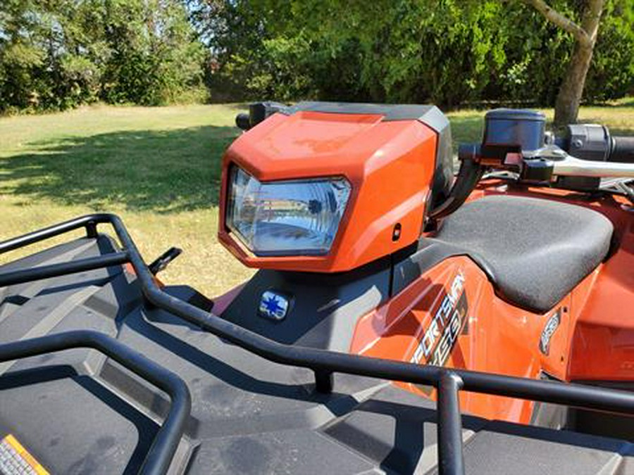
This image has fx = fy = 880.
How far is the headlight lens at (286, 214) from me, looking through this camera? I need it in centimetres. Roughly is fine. ~121 cm
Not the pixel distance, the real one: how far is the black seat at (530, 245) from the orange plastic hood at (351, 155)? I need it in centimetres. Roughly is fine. ~54 cm
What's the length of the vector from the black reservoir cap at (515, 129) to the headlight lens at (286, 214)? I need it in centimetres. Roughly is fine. ~33 cm
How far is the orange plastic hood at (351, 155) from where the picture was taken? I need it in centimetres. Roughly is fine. ~116 cm
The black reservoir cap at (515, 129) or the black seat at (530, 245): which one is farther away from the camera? the black seat
